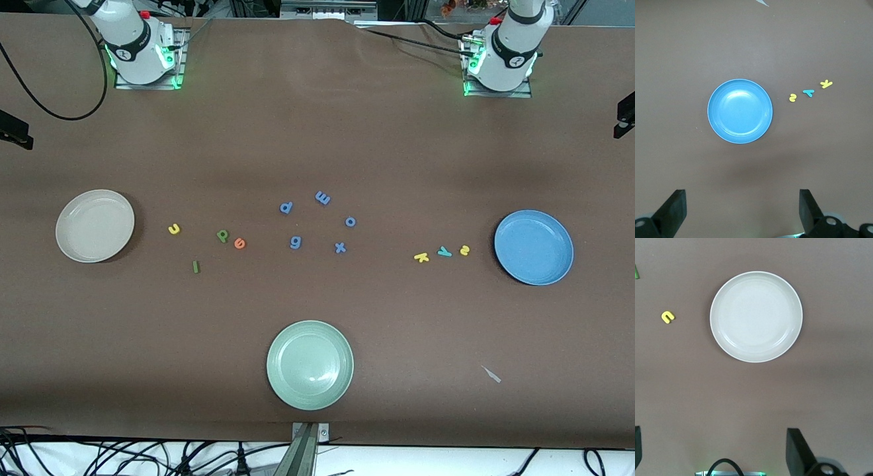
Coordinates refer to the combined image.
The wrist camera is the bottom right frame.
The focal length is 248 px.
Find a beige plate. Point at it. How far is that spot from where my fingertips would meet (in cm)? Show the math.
Where the fingertips would meet: at (716, 433), depth ≈ 16.4 cm
Beige plate: at (756, 317), depth ≈ 54.7 cm
Ahead = object depth - fingertip depth = 54.7 - 16.4 = 38.3 cm
Right of the fingertips ≈ 6.4 cm
Down from the fingertips ≈ -11.8 cm
Straight-line distance = √(ahead² + right² + down²) = √(38.3² + 6.4² + (-11.8)²) = 40.6 cm
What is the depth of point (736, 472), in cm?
67.4
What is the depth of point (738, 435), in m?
0.640
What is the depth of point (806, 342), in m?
0.565
